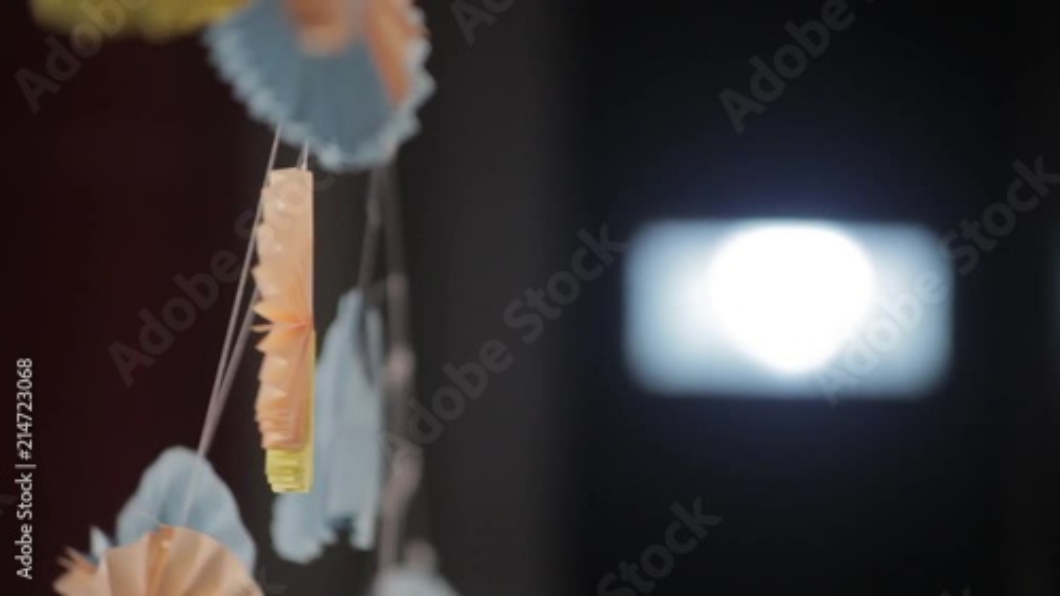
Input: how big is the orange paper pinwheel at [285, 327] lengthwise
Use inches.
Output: 4.0in.
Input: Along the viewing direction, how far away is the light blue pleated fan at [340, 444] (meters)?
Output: 0.602m.
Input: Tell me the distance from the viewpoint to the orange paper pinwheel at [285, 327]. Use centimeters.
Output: 60.4cm.
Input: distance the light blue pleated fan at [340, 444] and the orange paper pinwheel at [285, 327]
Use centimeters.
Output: 4.1cm.
